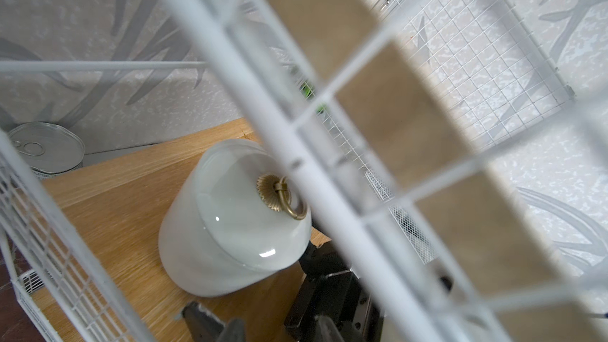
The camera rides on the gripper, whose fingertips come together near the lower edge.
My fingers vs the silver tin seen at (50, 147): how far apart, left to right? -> Left: 29.6 cm
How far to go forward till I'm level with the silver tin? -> 23.9 cm
